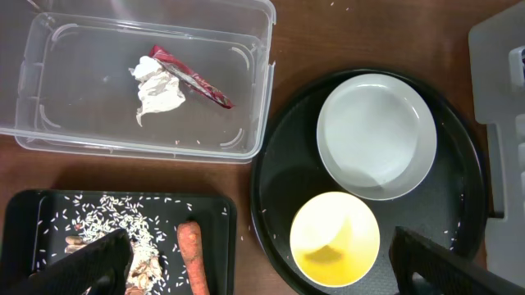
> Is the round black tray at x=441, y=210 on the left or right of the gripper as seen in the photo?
Right
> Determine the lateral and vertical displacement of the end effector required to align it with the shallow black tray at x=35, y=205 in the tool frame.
29.2 centimetres left, 14.3 centimetres down
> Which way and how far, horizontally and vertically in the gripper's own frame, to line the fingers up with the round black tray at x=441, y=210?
27.8 centimetres right, 19.6 centimetres down
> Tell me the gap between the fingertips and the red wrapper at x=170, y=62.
32.2 centimetres
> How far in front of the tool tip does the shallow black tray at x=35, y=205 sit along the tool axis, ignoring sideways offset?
20.0 centimetres
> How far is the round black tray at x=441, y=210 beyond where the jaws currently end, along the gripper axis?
25.6 centimetres
